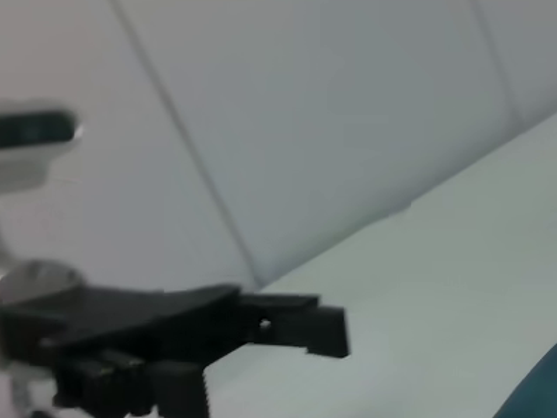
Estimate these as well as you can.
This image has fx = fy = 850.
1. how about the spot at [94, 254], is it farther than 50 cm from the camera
yes
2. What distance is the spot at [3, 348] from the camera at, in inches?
16.8 in
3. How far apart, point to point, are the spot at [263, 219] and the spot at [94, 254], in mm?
183 mm
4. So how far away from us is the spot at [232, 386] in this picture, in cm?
71.7 cm
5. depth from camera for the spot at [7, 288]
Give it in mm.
440 mm
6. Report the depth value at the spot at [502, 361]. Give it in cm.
54.5 cm
